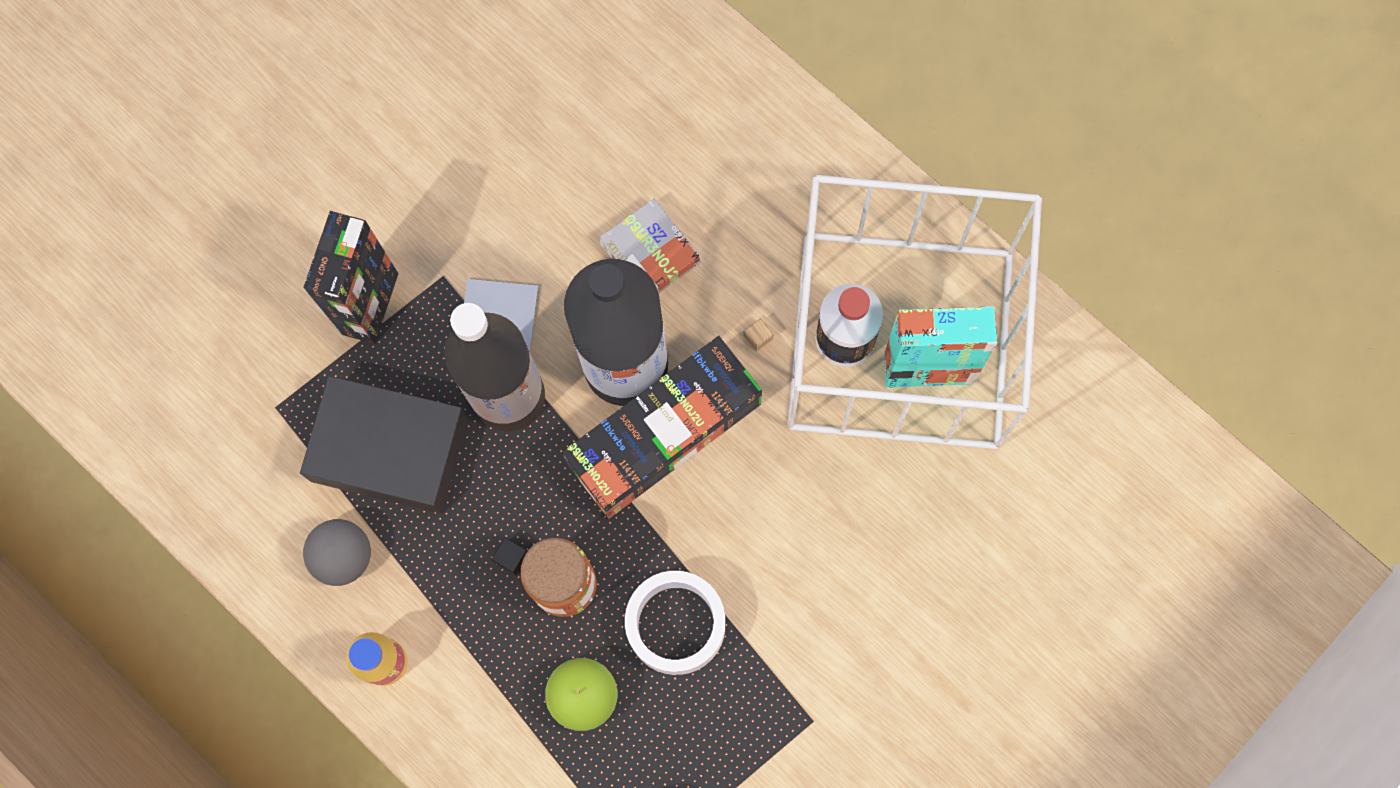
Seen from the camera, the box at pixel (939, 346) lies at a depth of 171 centimeters.
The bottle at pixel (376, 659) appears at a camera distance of 172 centimeters.
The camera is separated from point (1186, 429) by 186 centimeters.
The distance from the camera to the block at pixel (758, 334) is 186 centimeters.
